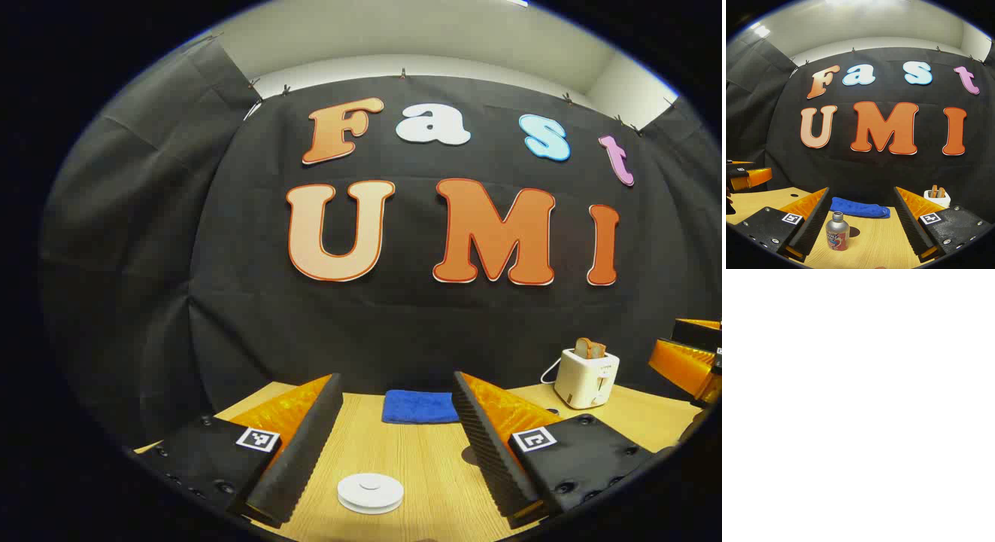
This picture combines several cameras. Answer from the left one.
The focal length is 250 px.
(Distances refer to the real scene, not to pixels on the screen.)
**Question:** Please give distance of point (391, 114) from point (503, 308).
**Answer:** approximately 0.805 meters

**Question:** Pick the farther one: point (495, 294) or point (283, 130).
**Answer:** point (283, 130)

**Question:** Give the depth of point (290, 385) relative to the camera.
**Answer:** approximately 0.675 meters

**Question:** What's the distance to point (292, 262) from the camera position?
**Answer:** approximately 0.690 meters

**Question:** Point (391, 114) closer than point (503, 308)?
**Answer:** nope

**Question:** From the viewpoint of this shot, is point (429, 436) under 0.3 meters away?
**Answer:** nope

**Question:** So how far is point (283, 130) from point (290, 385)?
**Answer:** approximately 1.014 meters

